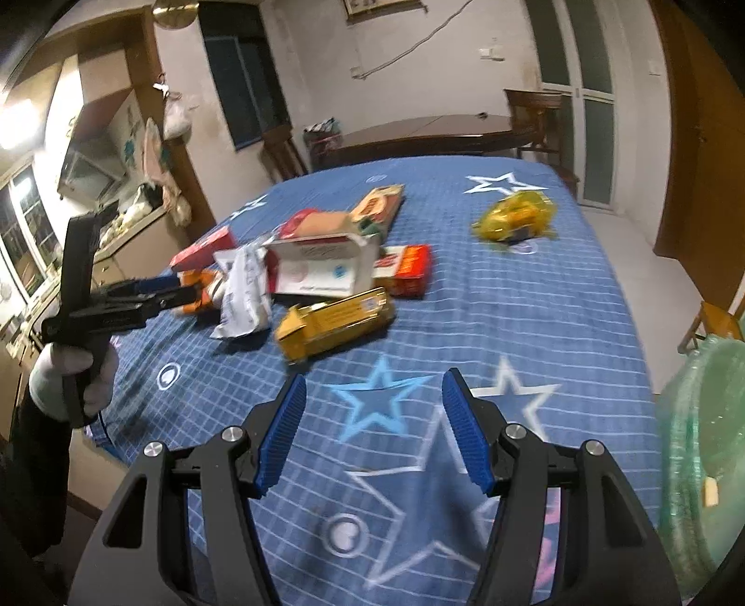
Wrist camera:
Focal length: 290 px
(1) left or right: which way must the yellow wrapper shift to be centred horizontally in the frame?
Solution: left
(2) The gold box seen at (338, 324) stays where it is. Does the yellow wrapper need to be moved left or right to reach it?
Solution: left
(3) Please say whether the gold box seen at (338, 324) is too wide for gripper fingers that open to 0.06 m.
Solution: nope
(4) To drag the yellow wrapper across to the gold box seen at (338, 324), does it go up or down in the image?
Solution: down
